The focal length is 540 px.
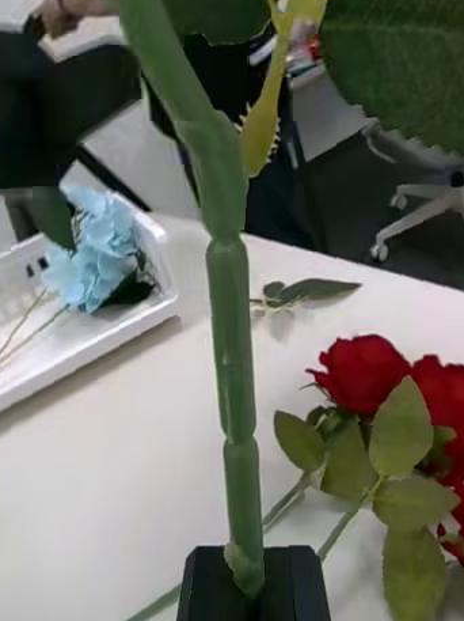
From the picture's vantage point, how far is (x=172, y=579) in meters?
0.412

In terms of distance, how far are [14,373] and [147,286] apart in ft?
0.709

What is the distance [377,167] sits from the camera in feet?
8.829

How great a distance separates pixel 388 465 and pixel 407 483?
2.2cm

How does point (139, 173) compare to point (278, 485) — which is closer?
point (278, 485)

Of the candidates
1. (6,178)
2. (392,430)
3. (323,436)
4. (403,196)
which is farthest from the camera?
(403,196)

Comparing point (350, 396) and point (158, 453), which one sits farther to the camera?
point (158, 453)

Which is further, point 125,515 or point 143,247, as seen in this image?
point 143,247

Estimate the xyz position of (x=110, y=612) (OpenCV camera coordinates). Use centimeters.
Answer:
(-9.2, 22.8, 40.8)

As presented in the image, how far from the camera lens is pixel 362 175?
2671 millimetres

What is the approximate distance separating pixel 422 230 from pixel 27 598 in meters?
1.939

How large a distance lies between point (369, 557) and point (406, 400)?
0.372 ft

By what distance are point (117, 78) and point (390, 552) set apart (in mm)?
327

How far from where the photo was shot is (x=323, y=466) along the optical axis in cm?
42.0

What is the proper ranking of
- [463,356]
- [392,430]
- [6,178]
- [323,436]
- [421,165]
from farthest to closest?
[421,165], [463,356], [323,436], [392,430], [6,178]

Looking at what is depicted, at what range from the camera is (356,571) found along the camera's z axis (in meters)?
0.371

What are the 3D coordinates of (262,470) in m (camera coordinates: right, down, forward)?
(0.027, 0.139, 0.468)

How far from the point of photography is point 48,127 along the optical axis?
21.5cm

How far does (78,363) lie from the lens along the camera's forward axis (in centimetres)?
66.2

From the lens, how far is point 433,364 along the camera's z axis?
1.305 feet

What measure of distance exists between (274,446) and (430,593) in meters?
0.187

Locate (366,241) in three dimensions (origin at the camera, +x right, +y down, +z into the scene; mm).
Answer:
(548, -282, 2149)

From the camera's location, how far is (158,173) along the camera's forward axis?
8.248 feet
